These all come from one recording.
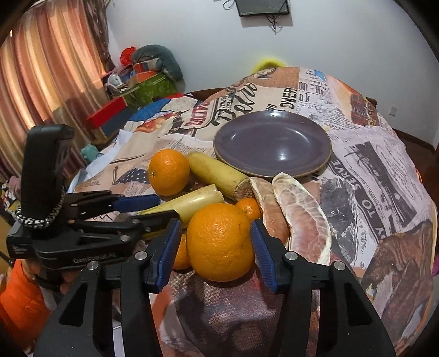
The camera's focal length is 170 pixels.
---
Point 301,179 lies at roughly 20.2 centimeters from the camera.
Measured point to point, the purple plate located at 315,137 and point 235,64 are 139.1 centimeters apart.
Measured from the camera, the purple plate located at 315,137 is 24.3 centimeters away.
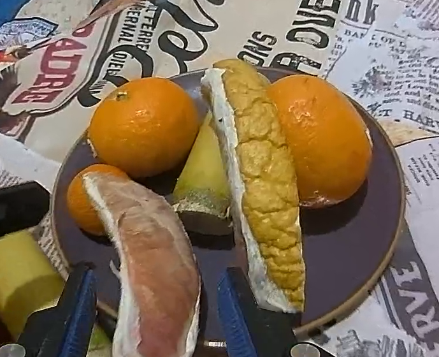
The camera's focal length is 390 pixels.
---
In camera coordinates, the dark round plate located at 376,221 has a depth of 18.6 centimeters.
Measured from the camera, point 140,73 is 31.4 centimeters away.
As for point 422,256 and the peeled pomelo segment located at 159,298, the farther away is point 422,256.
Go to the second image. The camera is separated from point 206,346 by 15.0 centimeters.
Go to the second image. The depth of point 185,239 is 16.9 centimeters.
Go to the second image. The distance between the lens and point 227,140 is 14.9 centimeters.
